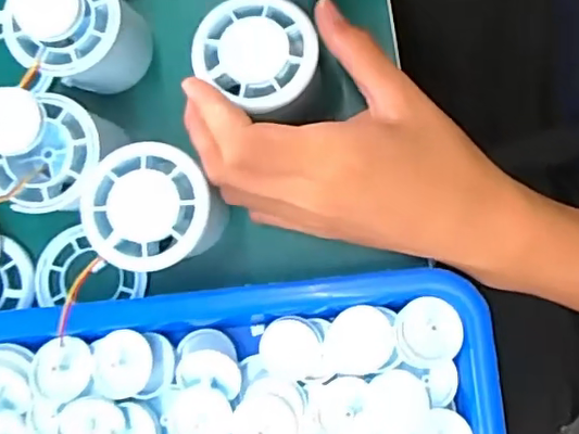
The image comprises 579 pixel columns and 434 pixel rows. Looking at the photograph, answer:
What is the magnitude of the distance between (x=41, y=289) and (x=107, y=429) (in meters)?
0.080

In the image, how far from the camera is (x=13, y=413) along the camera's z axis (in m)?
0.336

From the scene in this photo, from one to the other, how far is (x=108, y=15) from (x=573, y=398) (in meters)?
0.473

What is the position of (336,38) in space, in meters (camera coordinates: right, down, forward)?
(0.022, -0.083, 0.280)

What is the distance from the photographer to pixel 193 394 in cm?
32.5

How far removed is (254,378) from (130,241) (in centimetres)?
9.2

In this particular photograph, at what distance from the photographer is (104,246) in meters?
0.293

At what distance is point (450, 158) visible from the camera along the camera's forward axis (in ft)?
0.889

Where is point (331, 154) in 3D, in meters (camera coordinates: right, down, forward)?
(0.018, -0.026, 0.255)

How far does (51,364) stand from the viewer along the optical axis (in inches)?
12.83

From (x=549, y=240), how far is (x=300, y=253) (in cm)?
12.9

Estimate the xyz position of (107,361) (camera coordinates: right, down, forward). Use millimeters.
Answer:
(-86, 68, 320)

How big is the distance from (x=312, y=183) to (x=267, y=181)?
2.1 cm

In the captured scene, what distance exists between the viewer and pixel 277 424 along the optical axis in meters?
0.315

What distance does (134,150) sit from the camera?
29.4 centimetres

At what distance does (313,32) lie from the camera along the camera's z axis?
281mm

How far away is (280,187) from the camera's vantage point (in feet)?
0.906

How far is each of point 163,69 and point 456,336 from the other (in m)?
0.220
